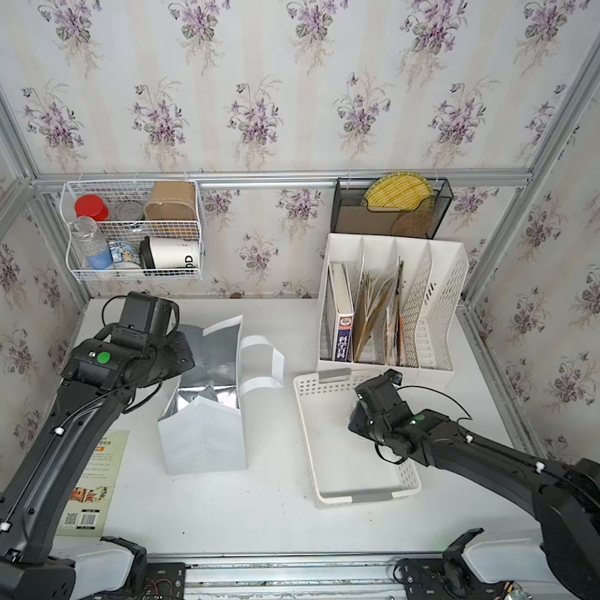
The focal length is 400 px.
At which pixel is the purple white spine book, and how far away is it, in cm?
(341, 286), 90.8 cm
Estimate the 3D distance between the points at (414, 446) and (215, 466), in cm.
43.7
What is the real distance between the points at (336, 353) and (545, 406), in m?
0.53
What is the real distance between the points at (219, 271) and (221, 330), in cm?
41.7
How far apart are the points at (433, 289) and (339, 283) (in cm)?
33.9
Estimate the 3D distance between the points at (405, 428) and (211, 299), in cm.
77.2
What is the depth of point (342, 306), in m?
0.86
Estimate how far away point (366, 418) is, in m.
0.73
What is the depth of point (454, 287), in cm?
99.9
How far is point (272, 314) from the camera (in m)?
1.26
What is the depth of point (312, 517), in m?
0.84
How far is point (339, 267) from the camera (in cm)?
94.7
